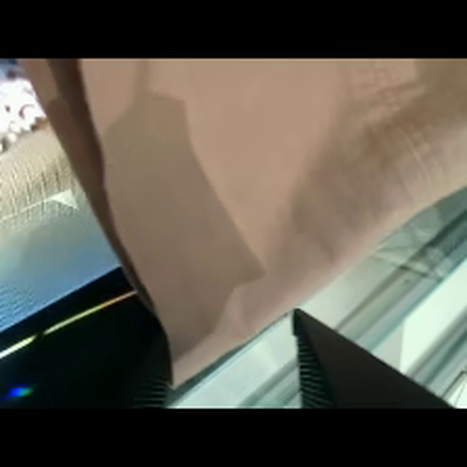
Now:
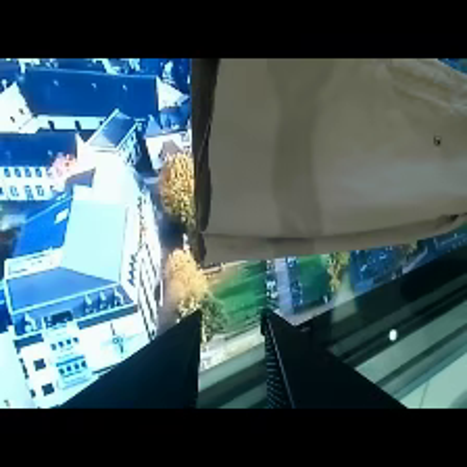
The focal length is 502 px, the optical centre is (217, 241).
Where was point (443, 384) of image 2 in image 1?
out of view
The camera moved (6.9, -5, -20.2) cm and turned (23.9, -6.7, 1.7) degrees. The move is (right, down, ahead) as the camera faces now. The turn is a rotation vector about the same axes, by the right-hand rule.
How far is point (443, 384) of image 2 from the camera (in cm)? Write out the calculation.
Match in image 1: out of view, so can't triangulate
Estimated depth ≈ 49.3 cm
